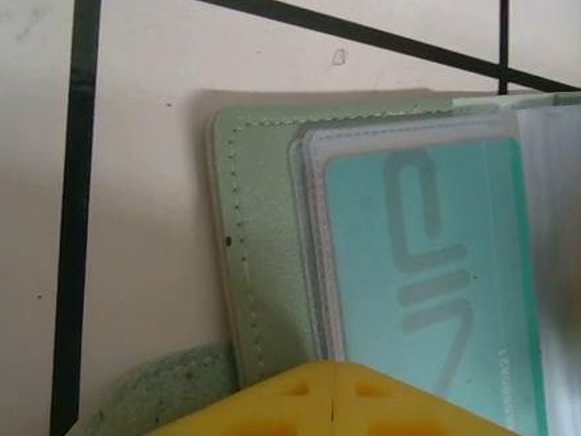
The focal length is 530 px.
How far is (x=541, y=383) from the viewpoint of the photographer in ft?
0.413

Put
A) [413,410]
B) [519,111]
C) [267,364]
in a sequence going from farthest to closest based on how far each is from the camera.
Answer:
[519,111] → [267,364] → [413,410]

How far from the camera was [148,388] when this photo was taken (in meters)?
0.088

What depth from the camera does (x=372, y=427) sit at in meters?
0.071

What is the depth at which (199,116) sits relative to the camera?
9.2 centimetres

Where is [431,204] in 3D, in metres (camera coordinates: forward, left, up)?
(0.108, -0.029, 0.003)

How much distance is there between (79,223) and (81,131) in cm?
1.4

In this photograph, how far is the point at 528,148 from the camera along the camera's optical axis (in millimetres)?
125

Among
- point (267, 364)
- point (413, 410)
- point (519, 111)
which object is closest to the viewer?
point (413, 410)

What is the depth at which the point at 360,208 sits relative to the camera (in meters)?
0.100

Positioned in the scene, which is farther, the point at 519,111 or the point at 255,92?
the point at 519,111

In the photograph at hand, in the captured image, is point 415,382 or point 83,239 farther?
point 415,382

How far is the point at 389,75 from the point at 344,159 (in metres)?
0.027

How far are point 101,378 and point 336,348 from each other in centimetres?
4.0

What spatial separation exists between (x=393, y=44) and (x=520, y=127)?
0.039m

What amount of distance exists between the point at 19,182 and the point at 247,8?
4.9cm

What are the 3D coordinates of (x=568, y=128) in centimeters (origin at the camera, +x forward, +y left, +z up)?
(13.3, -7.3, 2.4)

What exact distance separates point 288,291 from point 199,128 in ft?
0.107

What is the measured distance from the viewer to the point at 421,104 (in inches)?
4.54

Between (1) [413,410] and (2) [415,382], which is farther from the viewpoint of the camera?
(2) [415,382]

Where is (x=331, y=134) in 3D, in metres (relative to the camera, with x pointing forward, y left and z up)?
(0.098, -0.008, 0.016)

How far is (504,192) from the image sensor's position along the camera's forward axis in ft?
0.389

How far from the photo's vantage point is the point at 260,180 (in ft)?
0.305
